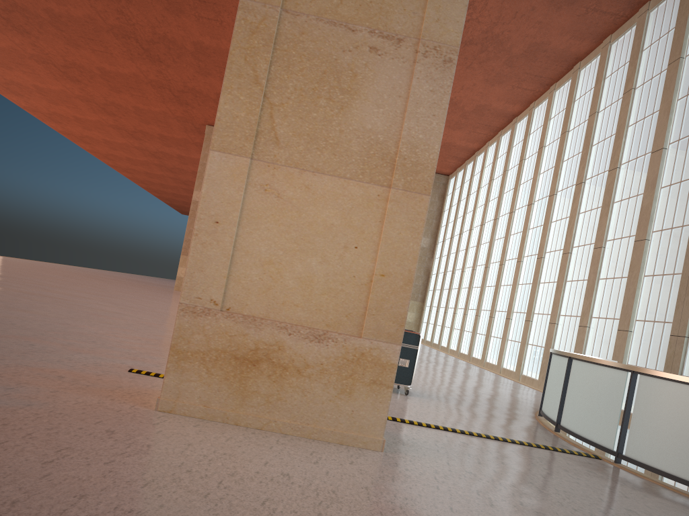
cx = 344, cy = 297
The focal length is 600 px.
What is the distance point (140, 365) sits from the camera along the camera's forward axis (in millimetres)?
11152

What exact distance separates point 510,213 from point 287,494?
36.4 m

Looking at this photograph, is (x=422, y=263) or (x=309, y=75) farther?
(x=422, y=263)

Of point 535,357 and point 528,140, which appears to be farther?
point 528,140

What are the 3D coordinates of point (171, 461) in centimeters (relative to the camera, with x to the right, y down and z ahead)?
(-170, 162, 587)

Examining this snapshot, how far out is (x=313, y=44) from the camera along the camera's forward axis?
315 inches

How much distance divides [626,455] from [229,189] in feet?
26.4

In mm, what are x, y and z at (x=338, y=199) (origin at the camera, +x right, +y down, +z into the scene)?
(-77, -1311, 8026)

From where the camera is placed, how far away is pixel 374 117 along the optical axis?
8.06 meters

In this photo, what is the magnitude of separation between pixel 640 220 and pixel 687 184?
8.43 ft

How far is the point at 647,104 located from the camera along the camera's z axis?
24.4 m

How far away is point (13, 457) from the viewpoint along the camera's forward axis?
5.12m

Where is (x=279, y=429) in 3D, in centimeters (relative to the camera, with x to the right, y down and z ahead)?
(-86, 177, 792)

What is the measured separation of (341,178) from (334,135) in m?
0.59

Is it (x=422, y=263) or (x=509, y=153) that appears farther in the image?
(x=422, y=263)

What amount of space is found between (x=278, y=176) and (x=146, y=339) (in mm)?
8805

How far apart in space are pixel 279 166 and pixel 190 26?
3467 cm

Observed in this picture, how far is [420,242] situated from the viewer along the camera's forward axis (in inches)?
318

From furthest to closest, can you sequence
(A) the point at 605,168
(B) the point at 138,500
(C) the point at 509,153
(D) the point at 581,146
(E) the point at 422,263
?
(E) the point at 422,263
(C) the point at 509,153
(D) the point at 581,146
(A) the point at 605,168
(B) the point at 138,500

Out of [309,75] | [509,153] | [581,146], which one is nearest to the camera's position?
[309,75]

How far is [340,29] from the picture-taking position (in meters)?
8.03

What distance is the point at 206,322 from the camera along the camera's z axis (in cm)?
789

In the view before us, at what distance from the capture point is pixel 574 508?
23.1 ft
